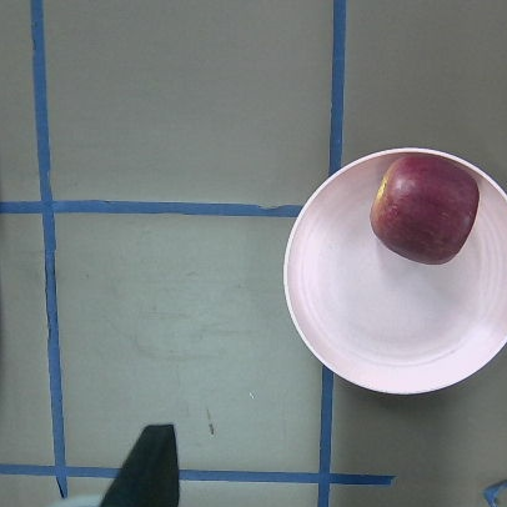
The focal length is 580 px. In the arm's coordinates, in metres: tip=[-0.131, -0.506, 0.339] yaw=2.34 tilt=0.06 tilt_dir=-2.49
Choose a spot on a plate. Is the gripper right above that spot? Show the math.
Plate: pixel (400, 325)
Spot straight below the gripper: (329, 285)
Gap right in the picture ≈ 0.059 m
Gap up in the picture ≈ -0.035 m
Picture right, in the arm's axes = (cos(yaw), sin(yaw)) = (cos(2.34), sin(2.34)) = (-0.696, 0.718)
Picture up, in the arm's axes = (-sin(yaw), cos(yaw)) = (-0.718, -0.696)
Move = gap right × picture right + gap up × picture up = 0.059 × (-0.696, 0.718) + (-0.035) × (-0.718, -0.696) = (-0.016, 0.067) m
New position = tip + move = (-0.131, -0.506) + (-0.016, 0.067) = (-0.147, -0.439) m
Distance to move = √((-0.016)² + 0.067²) = 0.069 m
Lined up (within 0.02 m)? 0.069 ≥ 0.02, so no
